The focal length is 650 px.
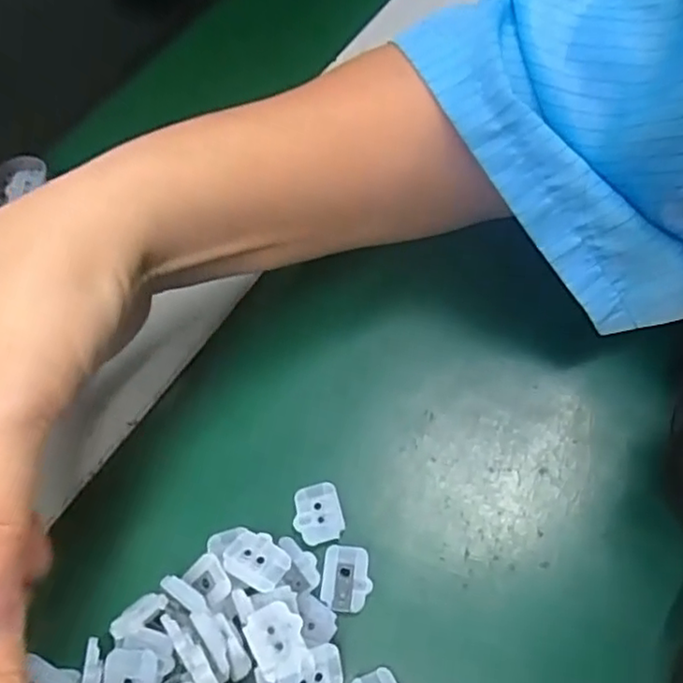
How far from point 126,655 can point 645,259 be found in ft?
0.71

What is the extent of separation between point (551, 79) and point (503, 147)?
0.03m

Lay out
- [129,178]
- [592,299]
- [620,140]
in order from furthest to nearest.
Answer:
[592,299] > [620,140] > [129,178]

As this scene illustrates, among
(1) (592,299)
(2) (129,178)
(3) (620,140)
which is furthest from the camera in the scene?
(1) (592,299)

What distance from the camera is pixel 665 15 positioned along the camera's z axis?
211 millimetres

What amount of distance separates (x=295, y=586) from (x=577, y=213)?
6.28 inches

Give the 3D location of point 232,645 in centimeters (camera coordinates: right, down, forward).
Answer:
(-3.4, 9.4, 19.9)

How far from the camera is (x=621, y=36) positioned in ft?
0.71

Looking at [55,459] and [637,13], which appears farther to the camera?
[55,459]

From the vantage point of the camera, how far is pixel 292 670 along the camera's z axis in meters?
0.20

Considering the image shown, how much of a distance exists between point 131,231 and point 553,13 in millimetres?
162

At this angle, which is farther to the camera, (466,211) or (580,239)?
(466,211)

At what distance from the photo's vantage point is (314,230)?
22.4 centimetres

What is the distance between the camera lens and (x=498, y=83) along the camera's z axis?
21.4 centimetres

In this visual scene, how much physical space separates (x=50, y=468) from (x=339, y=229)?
0.14 meters

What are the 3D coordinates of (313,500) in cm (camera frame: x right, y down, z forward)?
(-1.0, 5.8, 23.5)

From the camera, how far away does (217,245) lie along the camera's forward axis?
20.4cm

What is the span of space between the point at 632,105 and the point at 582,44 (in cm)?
2.9

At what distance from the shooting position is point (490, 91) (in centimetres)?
21.4

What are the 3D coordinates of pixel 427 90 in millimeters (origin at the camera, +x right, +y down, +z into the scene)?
(29, -84, 220)

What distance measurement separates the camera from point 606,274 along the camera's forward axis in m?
0.23

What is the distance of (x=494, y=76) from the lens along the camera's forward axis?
0.703ft

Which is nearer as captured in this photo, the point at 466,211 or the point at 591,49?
the point at 591,49
